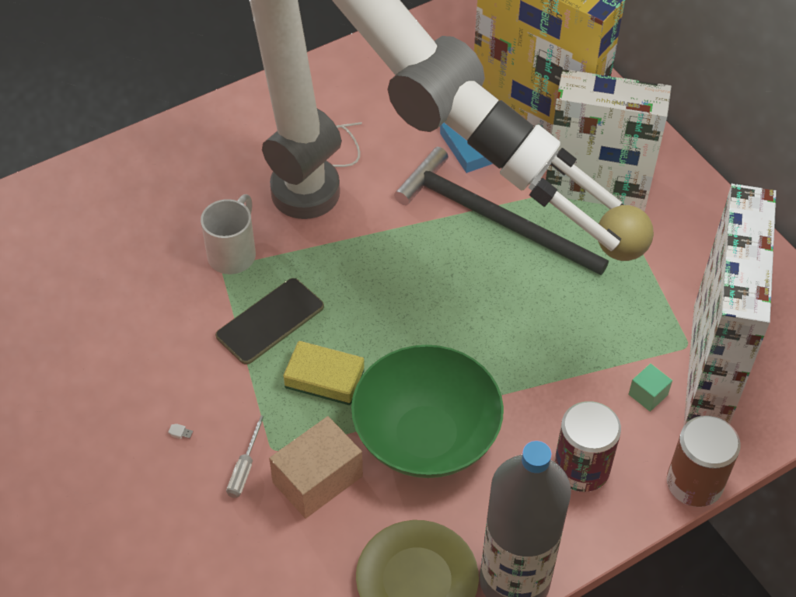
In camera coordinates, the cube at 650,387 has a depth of 179 cm.
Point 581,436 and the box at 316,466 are 33 cm apart.
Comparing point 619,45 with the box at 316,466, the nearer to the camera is the box at 316,466.
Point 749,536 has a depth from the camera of 251 cm.
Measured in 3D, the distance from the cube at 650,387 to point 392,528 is 39 cm.
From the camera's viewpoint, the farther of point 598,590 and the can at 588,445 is point 598,590.
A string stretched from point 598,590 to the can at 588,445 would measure 97 cm.
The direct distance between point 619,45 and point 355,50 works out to 43 cm.
